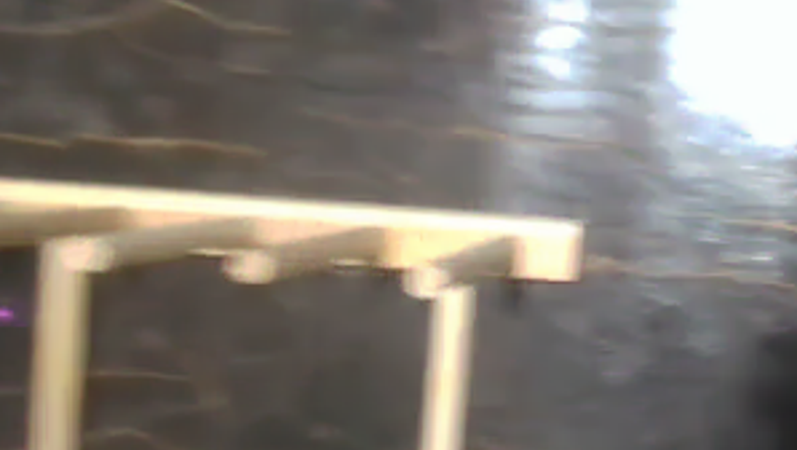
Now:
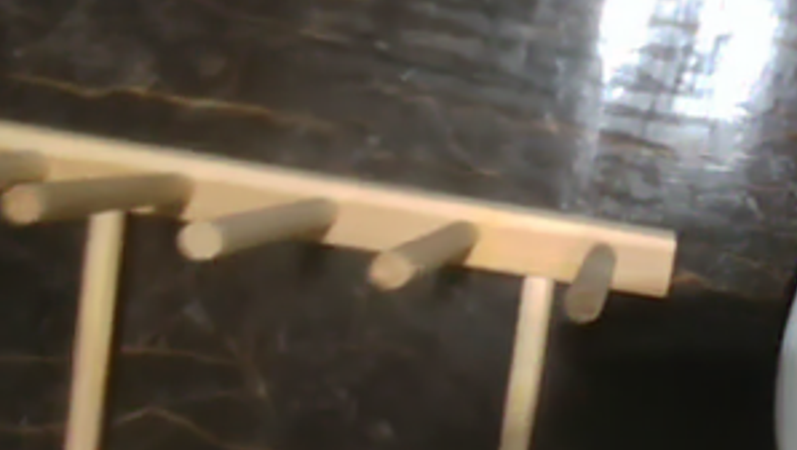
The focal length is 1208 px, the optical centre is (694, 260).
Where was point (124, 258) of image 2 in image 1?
[92, 292]
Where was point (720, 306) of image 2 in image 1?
[633, 286]
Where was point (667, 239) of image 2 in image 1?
[574, 227]
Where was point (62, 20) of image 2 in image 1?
[26, 79]
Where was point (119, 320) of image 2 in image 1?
[87, 348]
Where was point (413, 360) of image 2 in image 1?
[354, 365]
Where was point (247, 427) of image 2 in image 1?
[206, 441]
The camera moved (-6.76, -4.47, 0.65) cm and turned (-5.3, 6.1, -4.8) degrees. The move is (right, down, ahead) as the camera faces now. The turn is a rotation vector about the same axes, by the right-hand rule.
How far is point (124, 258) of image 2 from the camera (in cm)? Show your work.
Same point in image 1: (92, 292)
Lens distortion: small
Corrected for the turn = (92, 292) rotated by (5.3, -6.1, 4.8) degrees = (-77, 119)
Shift in x = -77 - 124 = -201 px
Pixels from centre = -77 - 694 = -771 px
Depth = (focal length * move right - pixels from centre * move ahead) / shift = (1208 * (-6.76) - (-771) * 0.65) / (-201) = (-8166.08 - (-501.15)) / (-201) = -7664.93 / (-201) = 38.1 cm
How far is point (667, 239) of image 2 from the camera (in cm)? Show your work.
Same point in image 1: (574, 227)
Lens distortion: small
Corrected for the turn = (574, 227) rotated by (5.3, -6.1, 4.8) degrees = (449, 97)
Shift in x = 449 - 667 = -218 px
Pixels from centre = 449 - 694 = -245 px
Depth = (focal length * move right - pixels from centre * move ahead) / shift = (1208 * (-6.76) - (-245) * 0.65) / (-218) = (-8166.08 - (-159.25)) / (-218) = -8006.83 / (-218) = 36.7 cm
